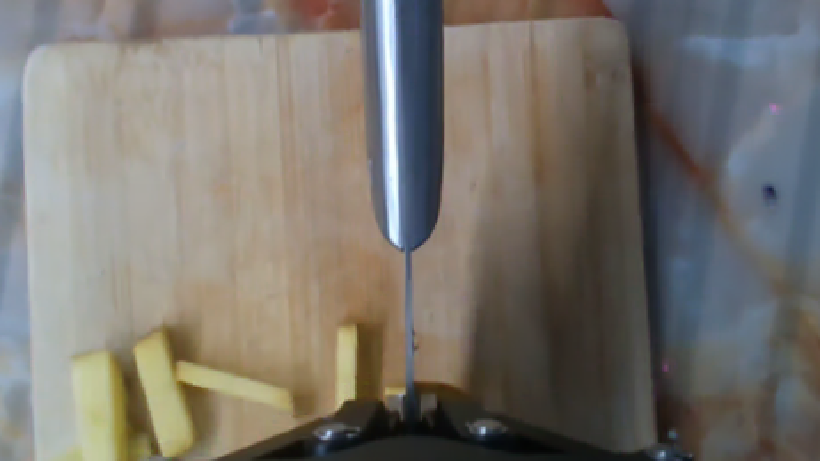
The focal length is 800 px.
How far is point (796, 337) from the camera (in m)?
0.328
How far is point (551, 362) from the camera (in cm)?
30.9
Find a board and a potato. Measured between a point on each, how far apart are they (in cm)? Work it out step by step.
Board: pixel (201, 227), depth ≈ 30.7 cm
Potato: pixel (98, 383), depth ≈ 30.0 cm
Difference in the image plane ≈ 6.8 cm
Depth difference = 30.7 − 30.0 = 0.7 cm
Distance = √(difference in the image plane² + depth difference²) = √(6.8² + 0.7²) = 6.8 cm
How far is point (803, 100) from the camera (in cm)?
33.1
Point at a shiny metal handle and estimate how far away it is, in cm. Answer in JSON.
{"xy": [403, 9], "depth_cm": 15.0}
